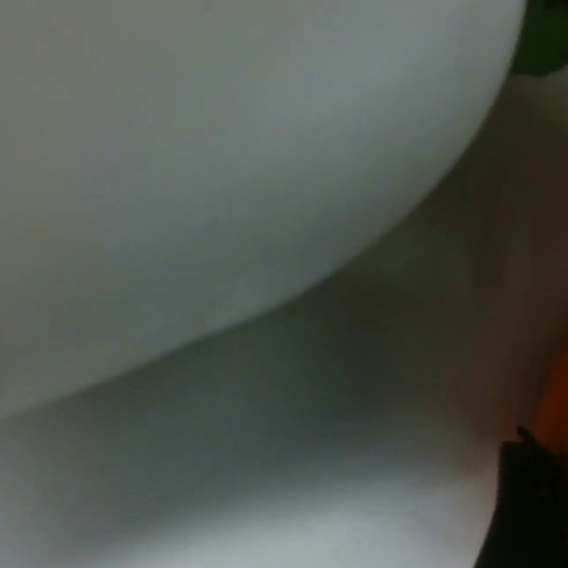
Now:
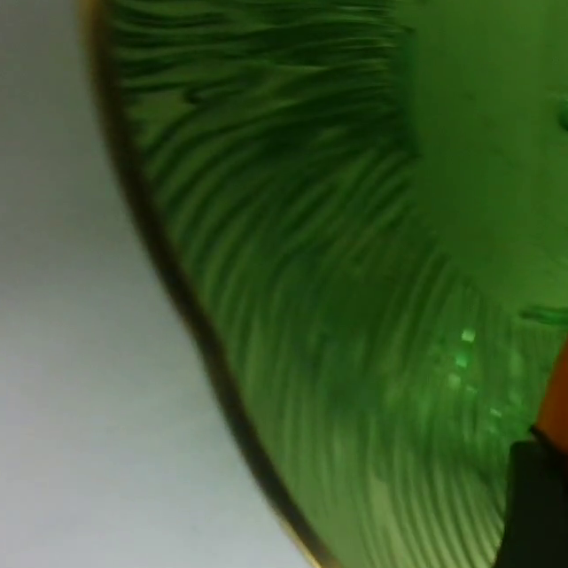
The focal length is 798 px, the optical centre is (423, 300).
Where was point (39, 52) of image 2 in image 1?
out of view
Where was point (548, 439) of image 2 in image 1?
on the gripper
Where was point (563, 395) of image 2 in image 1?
on the gripper
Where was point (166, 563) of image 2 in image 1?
out of view
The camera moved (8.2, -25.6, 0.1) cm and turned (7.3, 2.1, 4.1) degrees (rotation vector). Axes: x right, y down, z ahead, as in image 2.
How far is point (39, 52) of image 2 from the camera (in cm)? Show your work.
Same point in image 1: out of view, so can't triangulate
Estimated depth ~ 10.8 cm
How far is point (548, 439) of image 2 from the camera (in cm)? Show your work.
Same point in image 1: it moves with the camera, so can't triangulate
Estimated depth ~ 11.1 cm
